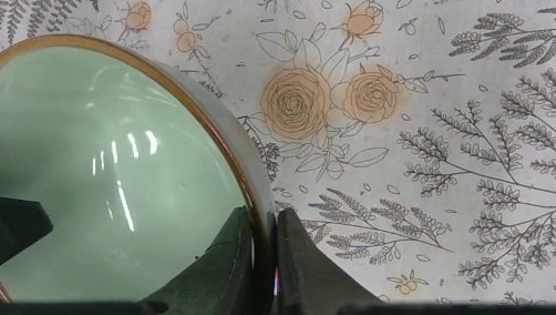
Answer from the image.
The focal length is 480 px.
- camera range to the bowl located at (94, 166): 6.9 in.
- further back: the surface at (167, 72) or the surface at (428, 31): The surface at (428, 31).
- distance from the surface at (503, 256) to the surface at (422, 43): 4.3 in.
